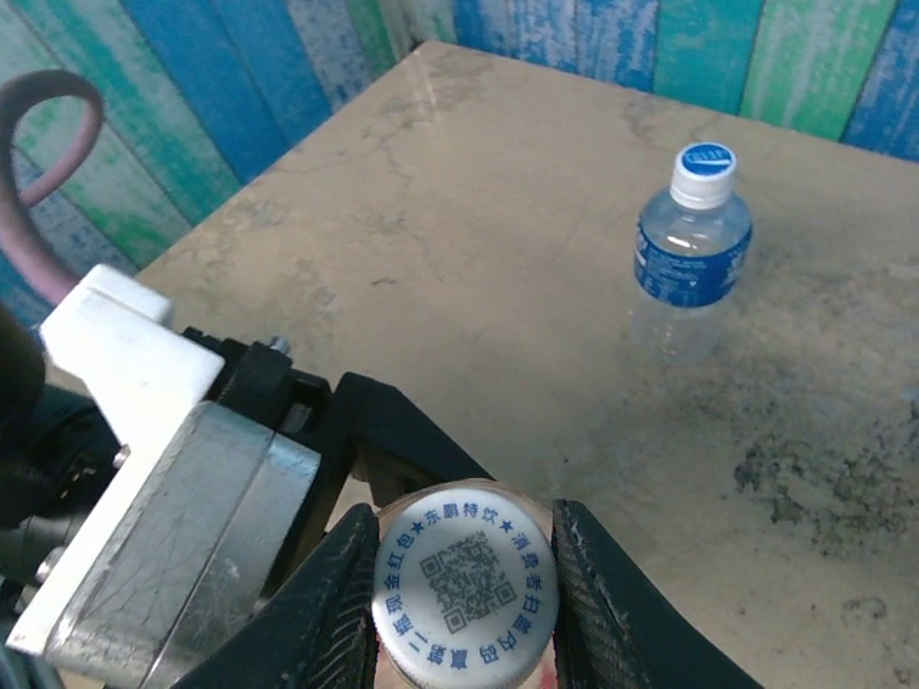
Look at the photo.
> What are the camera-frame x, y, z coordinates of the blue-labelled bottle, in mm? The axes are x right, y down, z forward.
129, -65, 307
